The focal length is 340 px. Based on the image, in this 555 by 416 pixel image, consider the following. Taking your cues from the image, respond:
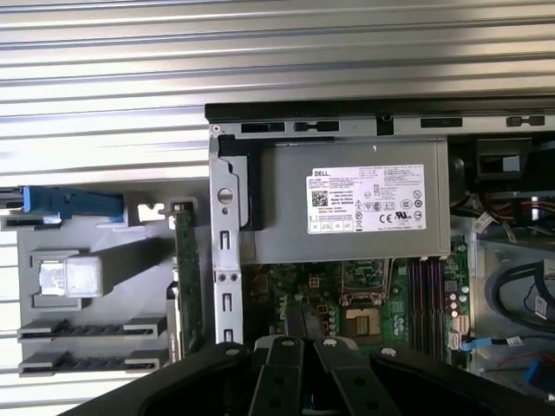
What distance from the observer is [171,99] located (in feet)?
1.232

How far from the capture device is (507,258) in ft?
1.233

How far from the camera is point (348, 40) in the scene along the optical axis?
0.375 meters

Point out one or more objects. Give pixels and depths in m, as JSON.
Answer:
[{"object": "ram", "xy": [417, 303], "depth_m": 0.364}]

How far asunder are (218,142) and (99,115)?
239 mm

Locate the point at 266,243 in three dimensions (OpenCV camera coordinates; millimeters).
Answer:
(-7, 20, 222)

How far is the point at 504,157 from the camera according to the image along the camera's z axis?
0.229 metres

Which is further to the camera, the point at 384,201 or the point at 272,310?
the point at 272,310

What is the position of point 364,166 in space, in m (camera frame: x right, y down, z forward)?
(0.056, -0.029, 0.223)

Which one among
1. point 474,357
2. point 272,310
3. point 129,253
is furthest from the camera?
point 474,357

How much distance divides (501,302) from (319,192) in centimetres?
30.0

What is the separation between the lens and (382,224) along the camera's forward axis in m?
0.224

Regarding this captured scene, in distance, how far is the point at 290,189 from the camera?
22.3 centimetres

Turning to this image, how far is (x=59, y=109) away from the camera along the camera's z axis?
0.375 meters

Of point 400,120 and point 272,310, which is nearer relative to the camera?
point 400,120

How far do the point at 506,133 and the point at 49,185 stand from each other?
0.311m

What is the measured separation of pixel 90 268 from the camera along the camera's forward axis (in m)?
0.234

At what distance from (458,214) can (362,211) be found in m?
0.198
